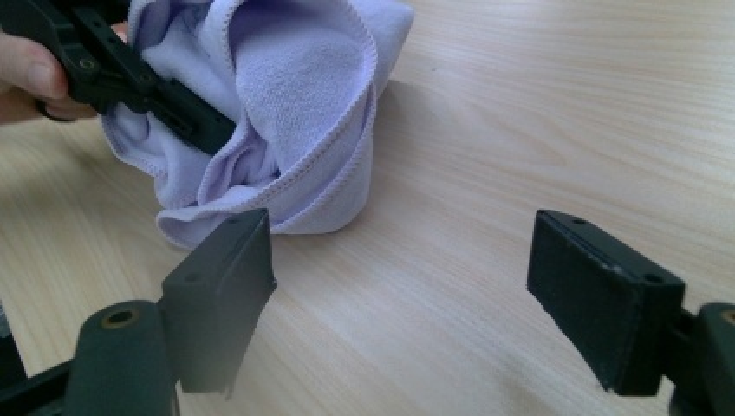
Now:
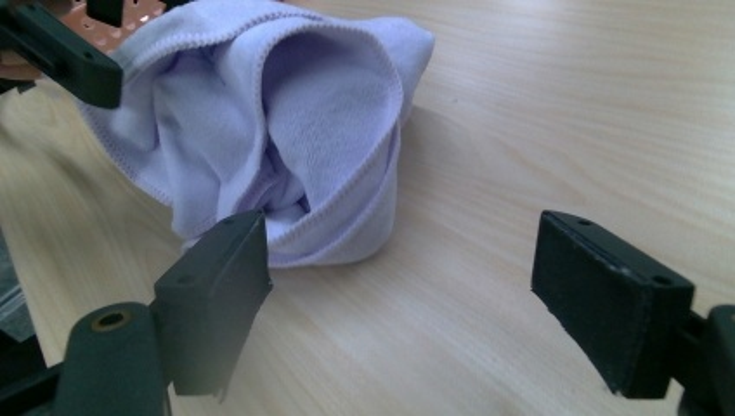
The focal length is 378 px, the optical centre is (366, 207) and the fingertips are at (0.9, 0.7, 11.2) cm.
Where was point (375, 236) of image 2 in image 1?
[349, 204]
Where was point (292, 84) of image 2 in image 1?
[261, 42]
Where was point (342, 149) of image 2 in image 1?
[313, 112]
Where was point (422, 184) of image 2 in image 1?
[400, 153]
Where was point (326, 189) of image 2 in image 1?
[297, 153]
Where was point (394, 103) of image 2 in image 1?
[368, 65]
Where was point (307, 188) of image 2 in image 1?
[276, 150]
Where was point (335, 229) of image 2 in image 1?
[306, 196]
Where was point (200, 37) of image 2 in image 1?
out of view
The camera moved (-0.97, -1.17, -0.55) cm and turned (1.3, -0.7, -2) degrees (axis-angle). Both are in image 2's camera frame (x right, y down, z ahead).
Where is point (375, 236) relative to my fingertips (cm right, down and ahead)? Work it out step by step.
Match in image 1: (349, 204)
Lens distortion: small
Without the rotation = (349, 204) rotated by (-1.3, 0.7, 2) degrees = (354, 212)
Shift in y = 212 - 236 = -24 px
Pixels from centre = 212 - 207 = 5 px
Depth = (focal length * move down - pixels from centre * move ahead) / shift = (378 * (-1.17) - 5 * (-0.55)) / (-24) = (-442.26 - (-2.75)) / (-24) = -439.51 / (-24) = 18.3 cm
Right of the camera = (x - centre x) * depth / focal length = (375 - 366) * 18.3 / 378 = 0.4 cm
Down from the camera = (y - centre y) * depth / focal length = (236 - 207) * 18.3 / 378 = 1.4 cm
Offset = (right, down, depth) - fingertips = (0.4, 1.4, 18.3) - (0.9, 0.7, 11.2) = (-0.5, 0.7, 7.1) cm
Between the fingers? no
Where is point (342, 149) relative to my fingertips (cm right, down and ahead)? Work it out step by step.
Match in image 1: (313, 112)
Lens distortion: small
Without the rotation = (313, 112) rotated by (-1.3, 0.7, 2) degrees = (321, 120)
Shift in y = 120 - 149 = -29 px
Pixels from centre = 120 - 207 = -87 px
Depth = (focal length * move down - pixels from centre * move ahead) / shift = (378 * (-1.17) - (-87) * (-0.55)) / (-29) = (-442.26 - 47.85) / (-29) = -490.11 / (-29) = 16.9 cm
Right of the camera = (x - centre x) * depth / focal length = (342 - 366) * 16.9 / 378 = -1.1 cm
Down from the camera = (y - centre y) * depth / focal length = (149 - 207) * 16.9 / 378 = -2.6 cm
Offset = (right, down, depth) - fingertips = (-1.1, -2.6, 16.9) - (0.9, 0.7, 11.2) = (-2.0, -3.3, 5.7) cm
Between the fingers? no
